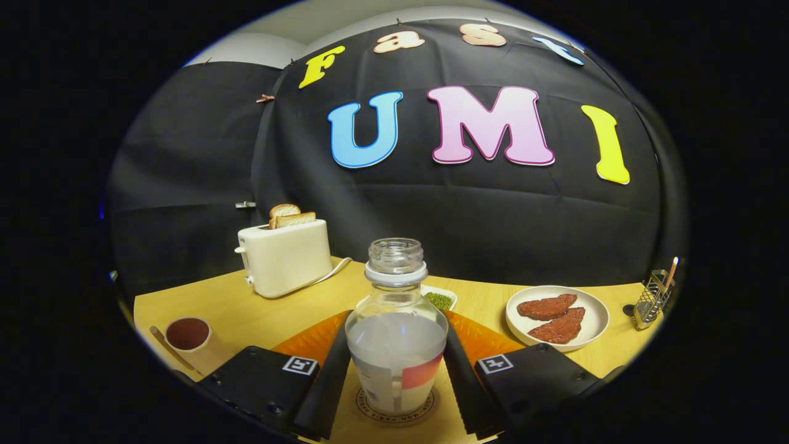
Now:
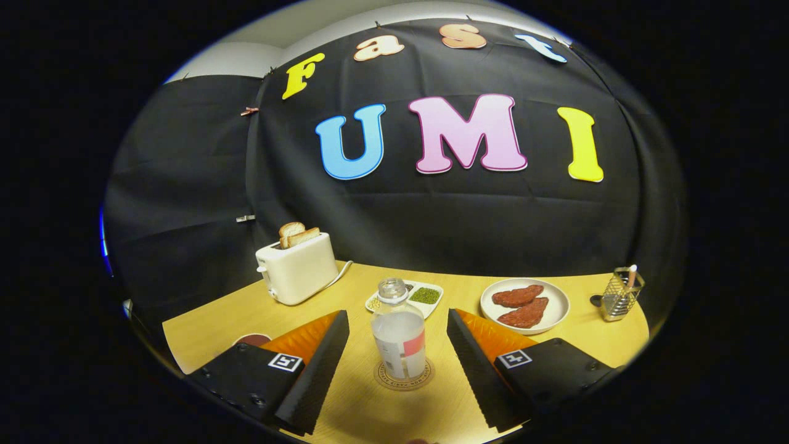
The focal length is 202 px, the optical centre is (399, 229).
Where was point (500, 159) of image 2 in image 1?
[526, 152]
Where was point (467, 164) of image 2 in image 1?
[489, 155]
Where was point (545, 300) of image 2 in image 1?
[581, 310]
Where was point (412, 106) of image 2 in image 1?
[430, 94]
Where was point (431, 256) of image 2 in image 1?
[442, 258]
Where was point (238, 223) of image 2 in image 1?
[237, 209]
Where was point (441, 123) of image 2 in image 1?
[461, 112]
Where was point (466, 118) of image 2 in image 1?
[488, 108]
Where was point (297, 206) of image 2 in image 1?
[300, 195]
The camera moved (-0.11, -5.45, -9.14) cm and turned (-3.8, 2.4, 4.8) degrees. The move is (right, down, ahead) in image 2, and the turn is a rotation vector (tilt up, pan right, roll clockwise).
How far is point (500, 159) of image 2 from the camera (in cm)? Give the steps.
Same point in image 1: (526, 152)
Lens distortion: too large to triangulate
Depth by eye ≈ 50.6 cm
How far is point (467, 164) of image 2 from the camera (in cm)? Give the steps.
Same point in image 1: (489, 155)
Lens distortion: too large to triangulate
Depth by eye ≈ 54.8 cm
